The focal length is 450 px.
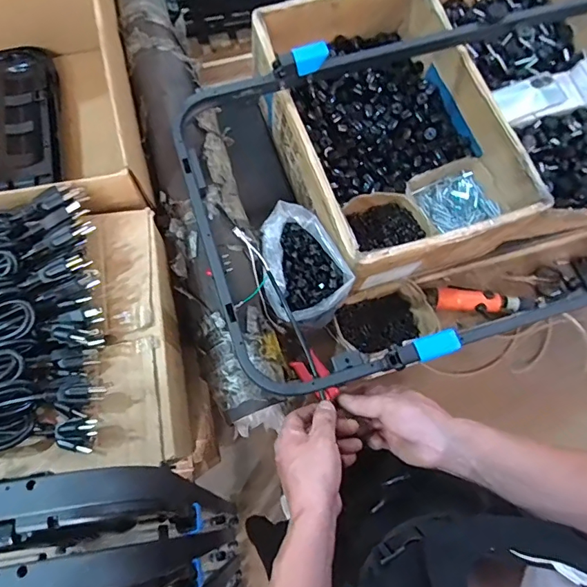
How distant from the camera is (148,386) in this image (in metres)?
0.538

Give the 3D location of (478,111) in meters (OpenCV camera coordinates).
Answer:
(0.330, -0.330, 0.835)

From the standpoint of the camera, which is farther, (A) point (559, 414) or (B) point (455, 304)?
(A) point (559, 414)

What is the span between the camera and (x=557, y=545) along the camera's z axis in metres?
0.347

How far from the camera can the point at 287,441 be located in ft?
1.741

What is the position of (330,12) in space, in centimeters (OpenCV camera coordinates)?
(6.9, -55.0, 87.3)

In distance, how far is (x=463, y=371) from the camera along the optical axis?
151.2 centimetres

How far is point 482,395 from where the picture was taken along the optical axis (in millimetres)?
1502

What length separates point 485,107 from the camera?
32.02 inches

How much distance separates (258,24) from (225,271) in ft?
1.582

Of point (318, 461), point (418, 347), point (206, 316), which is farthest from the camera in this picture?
point (206, 316)

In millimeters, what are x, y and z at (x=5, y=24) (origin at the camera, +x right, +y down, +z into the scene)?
(-590, -550, 855)

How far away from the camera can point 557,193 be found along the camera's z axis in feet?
2.959

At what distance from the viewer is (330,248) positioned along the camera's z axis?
703mm

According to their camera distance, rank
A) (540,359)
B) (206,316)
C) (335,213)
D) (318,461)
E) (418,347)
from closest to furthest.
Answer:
(318,461) < (418,347) < (206,316) < (335,213) < (540,359)

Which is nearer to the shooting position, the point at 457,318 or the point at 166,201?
the point at 166,201

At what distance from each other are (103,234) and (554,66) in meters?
1.005

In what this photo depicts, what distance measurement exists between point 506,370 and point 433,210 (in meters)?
0.832

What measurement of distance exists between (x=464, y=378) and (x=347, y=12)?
1133 mm

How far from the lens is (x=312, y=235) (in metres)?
0.716

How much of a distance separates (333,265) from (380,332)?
0.187 m

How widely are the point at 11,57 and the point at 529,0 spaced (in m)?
1.147
